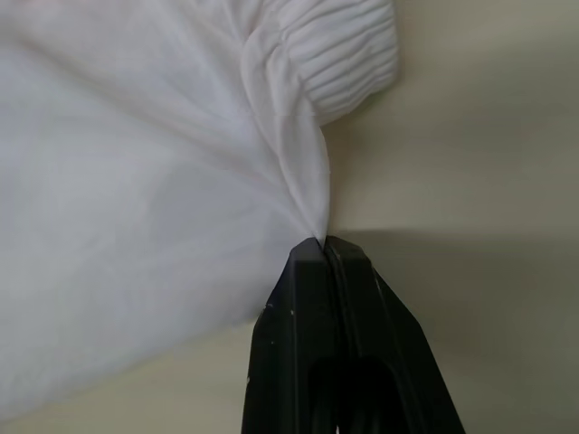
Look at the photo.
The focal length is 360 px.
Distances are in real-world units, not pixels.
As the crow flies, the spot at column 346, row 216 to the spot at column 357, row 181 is 1.0 cm.
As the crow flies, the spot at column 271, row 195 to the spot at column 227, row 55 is 3.8 cm.
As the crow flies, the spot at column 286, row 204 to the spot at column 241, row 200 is 1.3 cm.
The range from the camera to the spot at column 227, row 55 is 9.1 cm.
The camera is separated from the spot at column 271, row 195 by 9.4 cm.
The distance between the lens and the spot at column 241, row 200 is 9.6 cm.
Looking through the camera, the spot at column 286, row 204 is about 9.3 cm away.
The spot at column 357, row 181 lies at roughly 9.9 cm from the camera.
